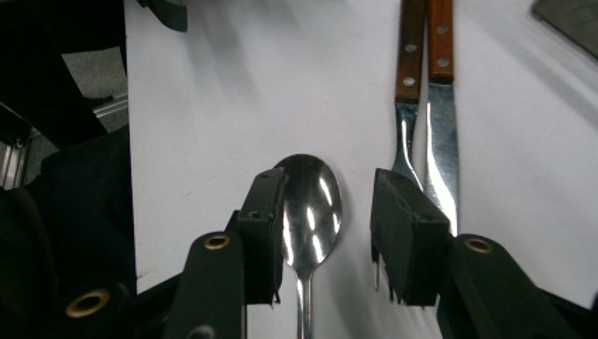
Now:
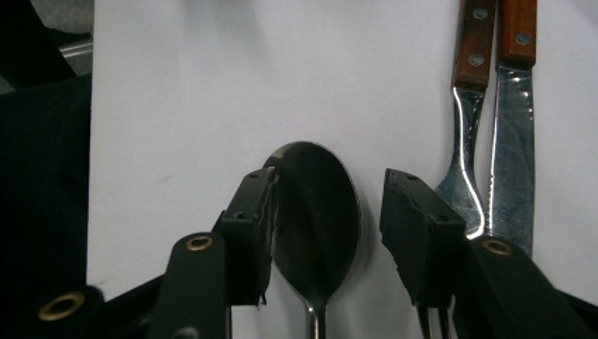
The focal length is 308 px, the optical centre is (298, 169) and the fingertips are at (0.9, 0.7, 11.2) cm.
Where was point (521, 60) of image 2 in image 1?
[443, 77]
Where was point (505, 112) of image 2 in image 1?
[435, 116]
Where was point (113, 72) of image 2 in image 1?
[144, 122]
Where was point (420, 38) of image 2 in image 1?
[370, 71]
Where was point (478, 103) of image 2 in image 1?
[414, 113]
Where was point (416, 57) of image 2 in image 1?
[368, 85]
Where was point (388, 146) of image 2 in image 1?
[351, 152]
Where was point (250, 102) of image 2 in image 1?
[246, 132]
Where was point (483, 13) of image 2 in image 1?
[412, 47]
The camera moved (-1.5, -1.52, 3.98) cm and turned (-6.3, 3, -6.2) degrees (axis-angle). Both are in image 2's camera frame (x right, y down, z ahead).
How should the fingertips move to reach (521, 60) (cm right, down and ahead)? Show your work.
Match in image 1: (443, 77)
Lens distortion: small
With the camera's turn undone = (443, 77) rotated by (6.3, -3, 6.2) degrees = (440, 57)
Parallax in x = 440 - 521 = -81 px
Pixels from centre = 440 - 298 = 142 px
Depth = (focal length * move right - pixels from centre * move ahead) / parallax = (308 * (-1.5) - 142 * 3.98) / (-81) = (-462 - 565.16) / (-81) = -1027.16 / (-81) = 12.7 cm
Right of the camera = (x - centre x) * depth / focal length = (521 - 298) * 12.7 / 308 = 9.2 cm
Down from the camera = (y - centre y) * depth / focal length = (60 - 169) * 12.7 / 308 = -4.5 cm
Offset = (right, down, depth) - fingertips = (9.2, -4.5, 12.7) - (0.9, 0.7, 11.2) = (8.3, -5.2, 1.5) cm
Would the fingertips close on that exact spot? no
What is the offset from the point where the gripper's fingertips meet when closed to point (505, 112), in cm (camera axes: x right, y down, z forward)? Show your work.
Match in image 1: (435, 116)
Lens distortion: small
With the camera's turn undone = (435, 116) rotated by (6.3, -3, 6.2) degrees = (426, 96)
Parallax in x = 426 - 505 = -79 px
Pixels from centre = 426 - 298 = 128 px
Depth = (focal length * move right - pixels from centre * move ahead) / parallax = (308 * (-1.5) - 128 * 3.98) / (-79) = (-462 - 509.44) / (-79) = -971.44 / (-79) = 12.3 cm
Right of the camera = (x - centre x) * depth / focal length = (505 - 298) * 12.3 / 308 = 8.3 cm
Down from the camera = (y - centre y) * depth / focal length = (112 - 169) * 12.3 / 308 = -2.3 cm
Offset = (right, down, depth) - fingertips = (8.3, -2.3, 12.3) - (0.9, 0.7, 11.2) = (7.4, -3.0, 1.1) cm
Would the fingertips close on that exact spot? no
